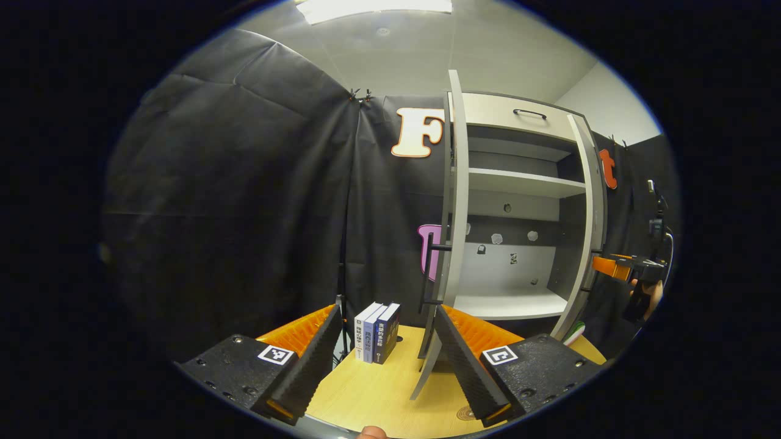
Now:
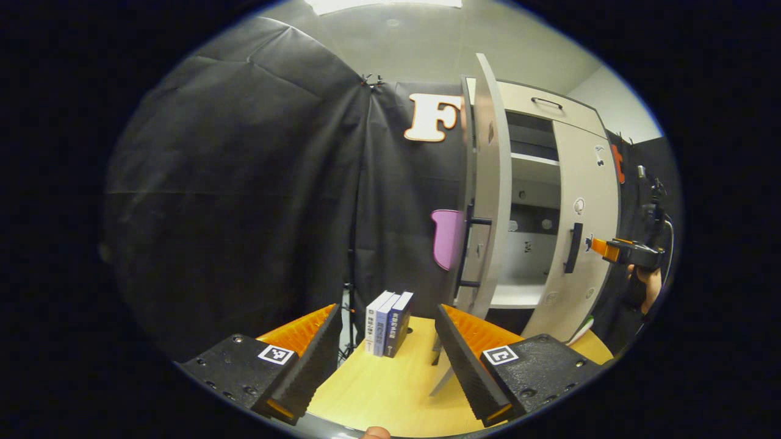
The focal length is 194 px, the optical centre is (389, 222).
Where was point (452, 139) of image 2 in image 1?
[437, 154]
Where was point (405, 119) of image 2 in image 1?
[392, 135]
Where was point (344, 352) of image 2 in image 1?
[339, 359]
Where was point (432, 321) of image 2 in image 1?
[421, 329]
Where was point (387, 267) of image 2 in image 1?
[376, 279]
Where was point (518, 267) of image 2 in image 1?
[506, 279]
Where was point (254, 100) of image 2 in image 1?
[244, 125]
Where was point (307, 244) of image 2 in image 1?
[299, 259]
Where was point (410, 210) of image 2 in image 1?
[398, 225]
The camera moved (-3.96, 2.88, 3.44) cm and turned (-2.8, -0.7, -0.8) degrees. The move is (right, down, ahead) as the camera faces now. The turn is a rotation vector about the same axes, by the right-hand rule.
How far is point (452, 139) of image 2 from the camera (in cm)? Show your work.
Match in image 1: (437, 154)
Lens distortion: too large to triangulate
Depth ≈ 71.5 cm
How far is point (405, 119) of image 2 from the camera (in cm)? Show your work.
Match in image 1: (392, 135)
Lens distortion: too large to triangulate
Depth ≈ 77.9 cm
